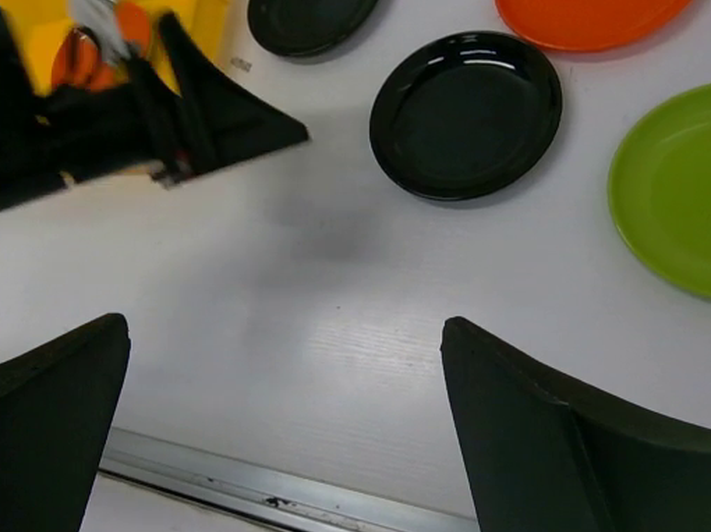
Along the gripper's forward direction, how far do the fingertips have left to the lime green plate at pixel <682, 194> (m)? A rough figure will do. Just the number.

0.19

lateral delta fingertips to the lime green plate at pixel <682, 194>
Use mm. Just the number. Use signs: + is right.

260

